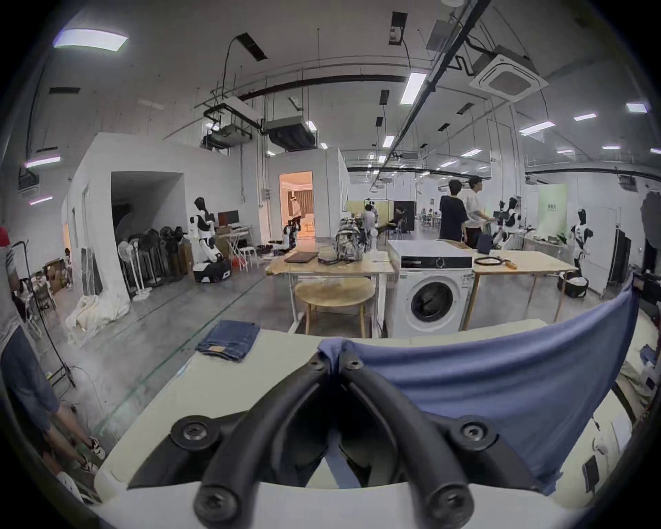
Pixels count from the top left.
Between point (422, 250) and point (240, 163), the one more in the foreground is point (422, 250).
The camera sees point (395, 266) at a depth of 145cm.
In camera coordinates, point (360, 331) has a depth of 184cm.
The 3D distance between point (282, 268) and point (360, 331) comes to 98cm.
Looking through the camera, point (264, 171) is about 570cm away.
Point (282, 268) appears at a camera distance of 154cm.
